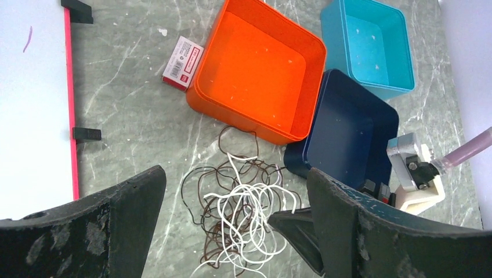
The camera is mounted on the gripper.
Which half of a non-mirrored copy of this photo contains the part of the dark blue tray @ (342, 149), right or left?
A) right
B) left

A)

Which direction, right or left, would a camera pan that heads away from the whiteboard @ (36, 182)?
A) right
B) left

A)

